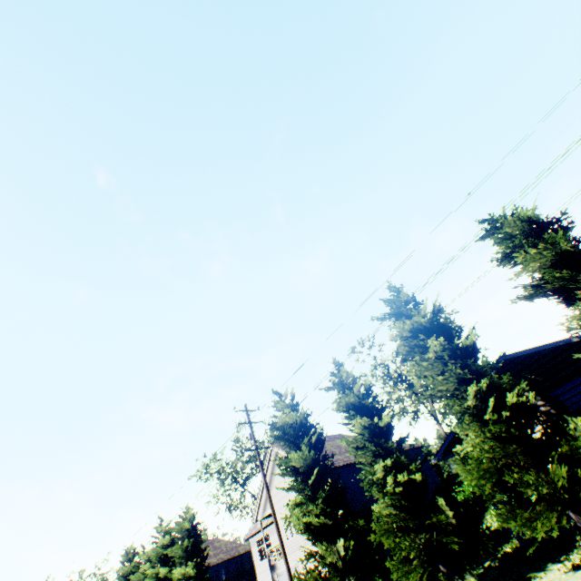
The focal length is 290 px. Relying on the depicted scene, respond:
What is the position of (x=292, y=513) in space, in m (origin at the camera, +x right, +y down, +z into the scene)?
(0.13, 12.77, 16.64)

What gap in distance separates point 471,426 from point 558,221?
867cm

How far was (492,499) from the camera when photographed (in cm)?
1122

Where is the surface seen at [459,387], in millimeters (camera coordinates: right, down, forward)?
(7026, 4012, 12055)

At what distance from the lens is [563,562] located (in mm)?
10008

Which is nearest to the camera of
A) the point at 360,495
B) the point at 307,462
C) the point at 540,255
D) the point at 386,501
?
the point at 540,255

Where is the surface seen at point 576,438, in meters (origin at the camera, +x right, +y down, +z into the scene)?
(9.32, 4.83, 9.45)

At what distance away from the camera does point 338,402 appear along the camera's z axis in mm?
16094

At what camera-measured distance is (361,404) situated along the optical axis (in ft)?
50.1

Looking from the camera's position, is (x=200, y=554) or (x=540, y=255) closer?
(x=540, y=255)

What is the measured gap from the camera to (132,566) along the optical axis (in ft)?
113

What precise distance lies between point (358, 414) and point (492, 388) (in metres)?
6.65

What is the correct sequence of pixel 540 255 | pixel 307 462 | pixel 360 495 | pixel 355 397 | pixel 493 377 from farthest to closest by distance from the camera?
pixel 360 495, pixel 307 462, pixel 355 397, pixel 493 377, pixel 540 255

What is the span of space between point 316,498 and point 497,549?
8830 mm

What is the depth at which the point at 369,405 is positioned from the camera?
585 inches

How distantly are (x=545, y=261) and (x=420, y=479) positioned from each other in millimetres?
10161

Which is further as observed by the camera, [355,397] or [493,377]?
[355,397]

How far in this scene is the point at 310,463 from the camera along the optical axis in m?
17.2

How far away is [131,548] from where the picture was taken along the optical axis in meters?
35.9

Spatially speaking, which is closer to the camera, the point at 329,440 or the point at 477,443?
the point at 477,443

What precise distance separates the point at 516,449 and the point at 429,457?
6491 centimetres

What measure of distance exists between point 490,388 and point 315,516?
11443mm

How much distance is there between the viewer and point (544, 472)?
31.2 ft
